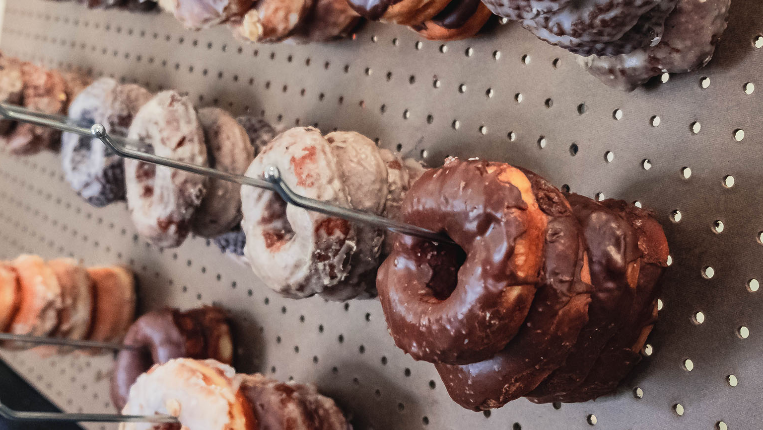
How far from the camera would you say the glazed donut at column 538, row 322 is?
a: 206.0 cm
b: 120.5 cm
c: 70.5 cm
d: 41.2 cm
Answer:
d
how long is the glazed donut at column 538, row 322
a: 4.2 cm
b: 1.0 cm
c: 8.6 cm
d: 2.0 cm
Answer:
c
